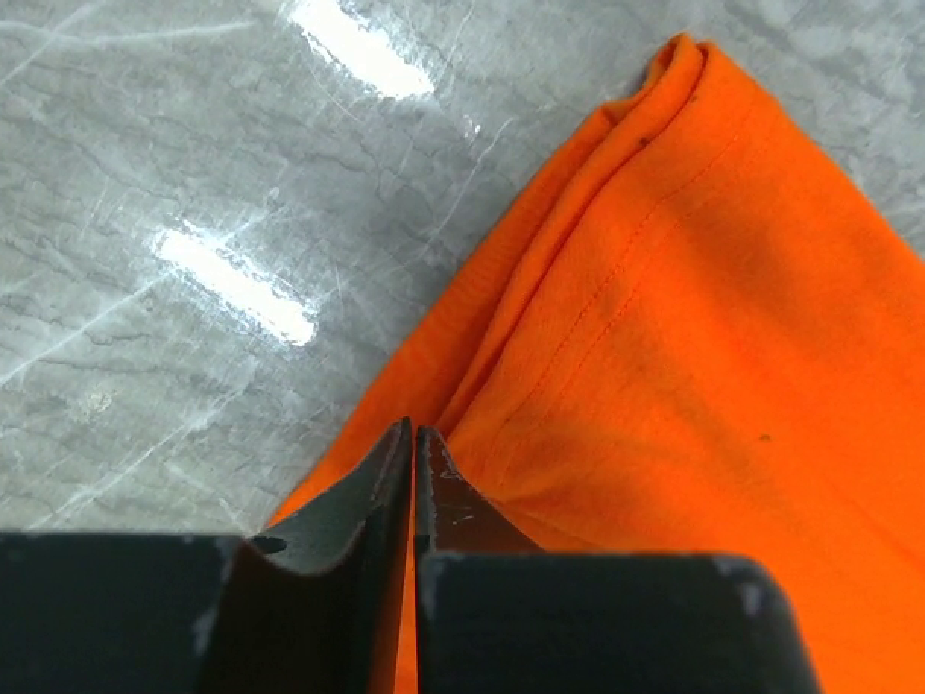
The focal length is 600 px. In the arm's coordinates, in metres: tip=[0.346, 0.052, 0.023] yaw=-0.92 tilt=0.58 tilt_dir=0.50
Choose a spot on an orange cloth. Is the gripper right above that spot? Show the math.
Orange cloth: at (673, 357)
Going straight down, the gripper lands at: (411, 421)
Offset right in the picture ≈ 0.069 m
Offset up in the picture ≈ 0.018 m
Picture right, in the arm's axes = (cos(yaw), sin(yaw)) = (cos(-0.92), sin(-0.92)) = (0.606, -0.796)
Picture up, in the arm's axes = (-sin(yaw), cos(yaw)) = (0.796, 0.606)
Move = offset right * picture right + offset up * picture up = 0.069 * (0.606, -0.796) + 0.018 * (0.796, 0.606) = (0.056, -0.044) m
Target = tip + move = (0.346, 0.052) + (0.056, -0.044) = (0.402, 0.008) m
Length of the move = sqrt(0.056^2 + (-0.044)^2) = 0.071 m
Lined up (within 0.02 m)? 0.071 >= 0.02, so no
